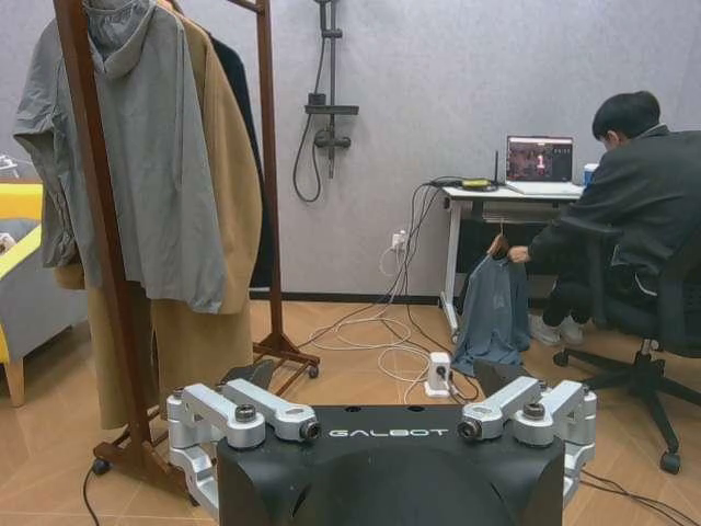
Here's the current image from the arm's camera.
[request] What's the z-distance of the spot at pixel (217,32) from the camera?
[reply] Somewhere near 218 cm.
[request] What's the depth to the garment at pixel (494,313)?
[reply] The depth is 184 cm.
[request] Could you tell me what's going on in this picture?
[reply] A robot gripper marked GALBOT faces a room where a seated person in dark clothing holds a garment on a hanger beside a desk, with a clothes rack standing on the left.
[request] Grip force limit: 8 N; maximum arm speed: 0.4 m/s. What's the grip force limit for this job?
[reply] The grip force limit is 8 N.
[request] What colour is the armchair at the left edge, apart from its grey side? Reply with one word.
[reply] Yellow
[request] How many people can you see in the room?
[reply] There is one person in the room.
